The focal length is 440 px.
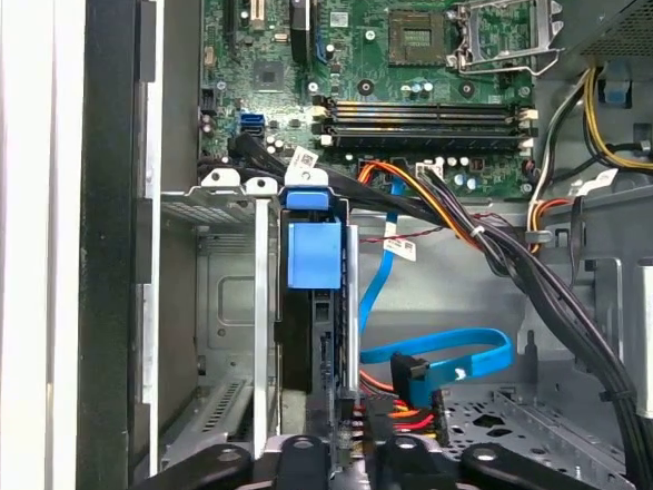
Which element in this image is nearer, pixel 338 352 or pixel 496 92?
pixel 338 352

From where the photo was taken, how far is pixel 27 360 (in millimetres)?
322

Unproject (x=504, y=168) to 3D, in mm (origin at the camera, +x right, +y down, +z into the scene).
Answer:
(132, -56, 327)

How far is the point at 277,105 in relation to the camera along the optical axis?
0.32 metres

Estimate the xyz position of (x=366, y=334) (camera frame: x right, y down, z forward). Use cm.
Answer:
(3.0, 6.8, 33.5)

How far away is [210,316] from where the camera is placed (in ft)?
1.07

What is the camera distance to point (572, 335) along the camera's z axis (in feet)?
0.70

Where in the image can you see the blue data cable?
(486, 361)

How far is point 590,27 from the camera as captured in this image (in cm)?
27.6

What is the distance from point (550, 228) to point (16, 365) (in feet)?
1.30

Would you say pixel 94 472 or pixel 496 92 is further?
pixel 496 92

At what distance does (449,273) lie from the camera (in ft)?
1.12

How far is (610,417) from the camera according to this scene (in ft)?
0.82

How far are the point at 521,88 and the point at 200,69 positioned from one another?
0.24 meters

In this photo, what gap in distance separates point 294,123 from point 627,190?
0.21 m

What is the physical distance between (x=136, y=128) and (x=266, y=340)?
3.74 inches

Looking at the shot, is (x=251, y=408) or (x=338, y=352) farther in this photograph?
(x=251, y=408)

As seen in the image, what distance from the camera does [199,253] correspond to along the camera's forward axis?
1.076ft
